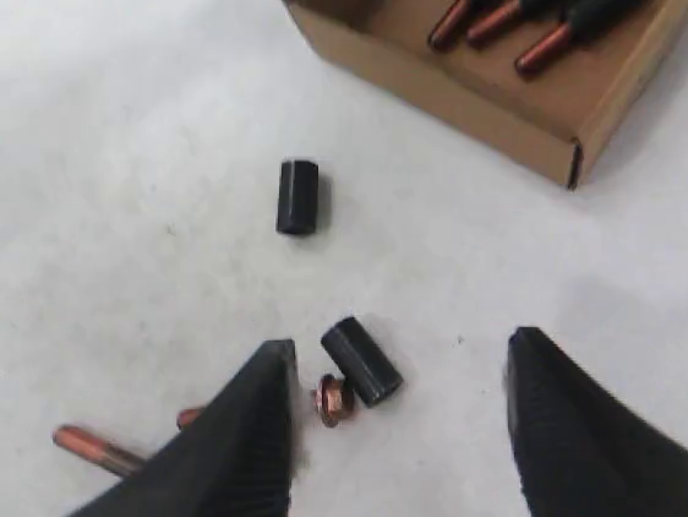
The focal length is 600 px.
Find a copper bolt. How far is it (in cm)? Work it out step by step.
Pixel: (336, 403)
Edges: (321, 380), (345, 418)
Apparent span = sqrt((345 - 321)^2 + (418 - 380)^2) = 45 px
Physical span: about 1.8 cm
Distance = focal length * physical span / apparent span = 600 * 1.8 / 45 = 24.0 cm
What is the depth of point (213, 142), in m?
0.326
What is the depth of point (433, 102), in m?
0.285
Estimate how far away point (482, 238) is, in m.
0.269
